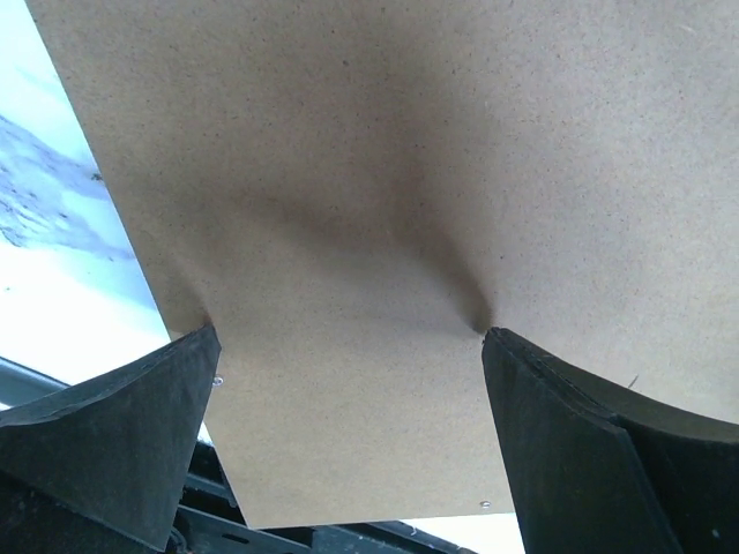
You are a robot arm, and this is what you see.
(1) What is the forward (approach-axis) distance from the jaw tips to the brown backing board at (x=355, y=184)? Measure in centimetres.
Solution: 1.5 cm
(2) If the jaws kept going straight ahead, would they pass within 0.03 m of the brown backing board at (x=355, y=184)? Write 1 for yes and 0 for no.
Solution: 0
